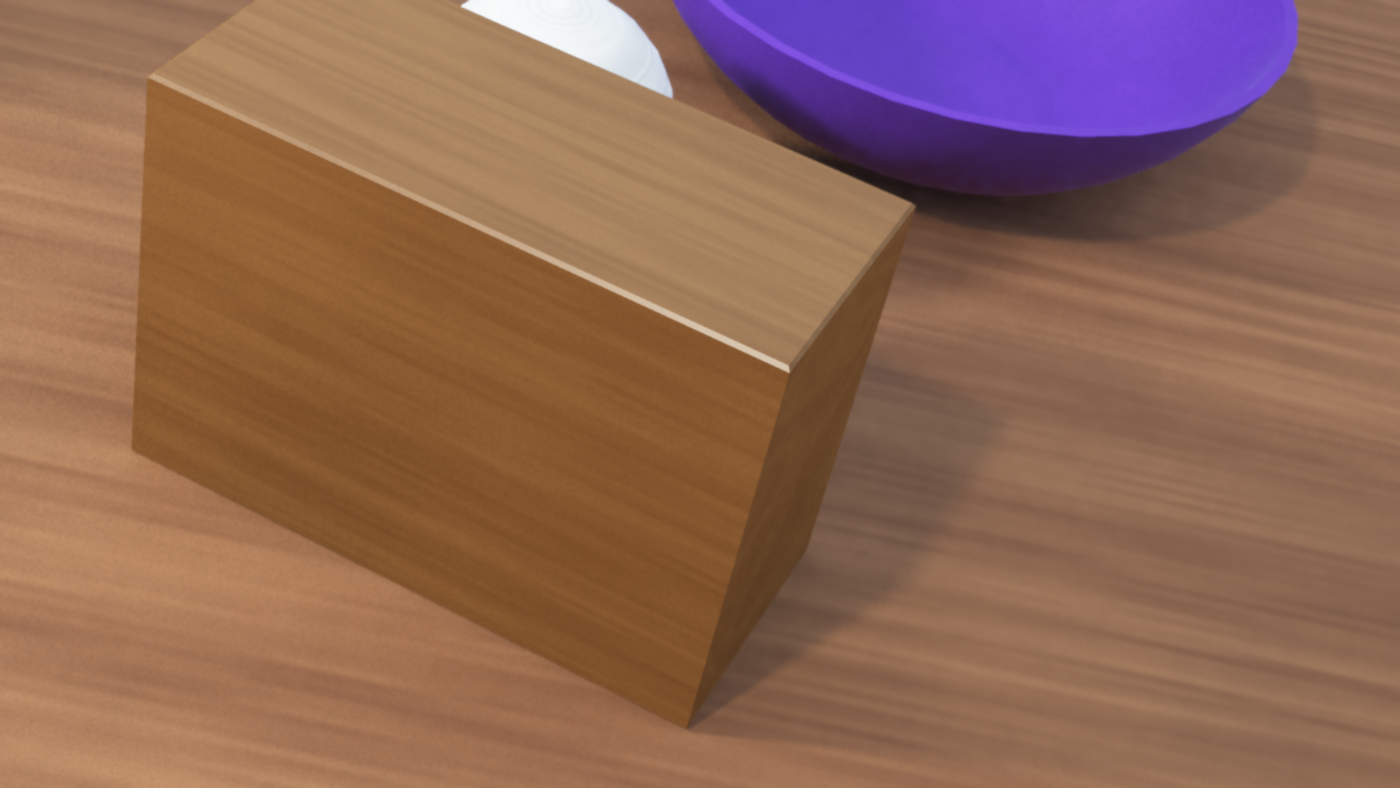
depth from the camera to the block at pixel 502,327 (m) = 0.366
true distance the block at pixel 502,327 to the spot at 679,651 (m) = 0.066
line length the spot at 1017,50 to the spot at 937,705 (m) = 0.229
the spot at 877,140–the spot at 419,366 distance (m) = 0.153
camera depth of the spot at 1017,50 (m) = 0.588
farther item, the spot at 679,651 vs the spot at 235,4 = spot at 235,4
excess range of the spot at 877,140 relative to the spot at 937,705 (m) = 0.079
